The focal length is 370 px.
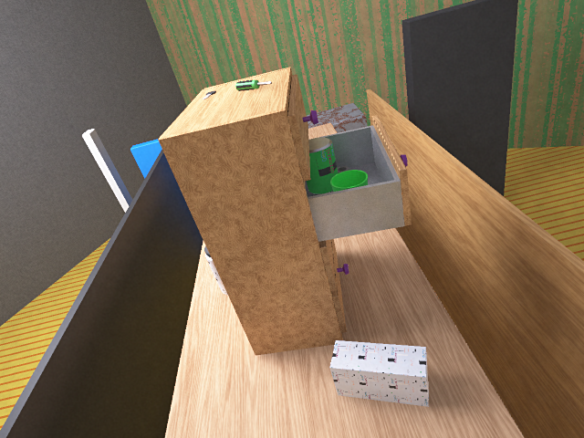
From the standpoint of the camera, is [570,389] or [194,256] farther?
[194,256]

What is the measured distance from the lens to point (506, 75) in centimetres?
188.1

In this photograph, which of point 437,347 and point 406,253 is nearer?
point 437,347

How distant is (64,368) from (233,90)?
66.0 cm

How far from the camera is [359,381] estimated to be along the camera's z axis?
2.231 ft

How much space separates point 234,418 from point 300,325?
0.22m

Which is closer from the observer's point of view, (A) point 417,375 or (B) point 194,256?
(A) point 417,375

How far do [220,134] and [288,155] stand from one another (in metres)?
0.11

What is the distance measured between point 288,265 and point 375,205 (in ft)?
0.64

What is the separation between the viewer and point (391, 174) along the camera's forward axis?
65.7cm

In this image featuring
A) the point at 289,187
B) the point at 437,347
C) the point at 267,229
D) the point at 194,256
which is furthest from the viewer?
the point at 194,256

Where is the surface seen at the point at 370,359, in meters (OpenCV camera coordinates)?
(0.141, 0.254, 0.673)

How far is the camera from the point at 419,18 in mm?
1715

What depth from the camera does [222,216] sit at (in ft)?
2.14

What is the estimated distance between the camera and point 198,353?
0.90 m

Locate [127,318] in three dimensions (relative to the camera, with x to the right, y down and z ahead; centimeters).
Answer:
(-45.7, 27.7, 103.6)

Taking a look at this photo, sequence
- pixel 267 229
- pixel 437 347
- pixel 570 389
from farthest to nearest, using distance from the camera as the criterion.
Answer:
pixel 570 389 → pixel 437 347 → pixel 267 229

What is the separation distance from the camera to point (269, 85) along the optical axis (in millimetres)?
718

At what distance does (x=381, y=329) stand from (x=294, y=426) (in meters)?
0.28

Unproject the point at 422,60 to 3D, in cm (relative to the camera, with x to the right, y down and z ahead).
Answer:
(62.9, -76.6, 180.7)

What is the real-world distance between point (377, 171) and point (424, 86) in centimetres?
123.6

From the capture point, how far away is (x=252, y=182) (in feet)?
2.01

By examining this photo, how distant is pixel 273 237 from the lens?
673 millimetres
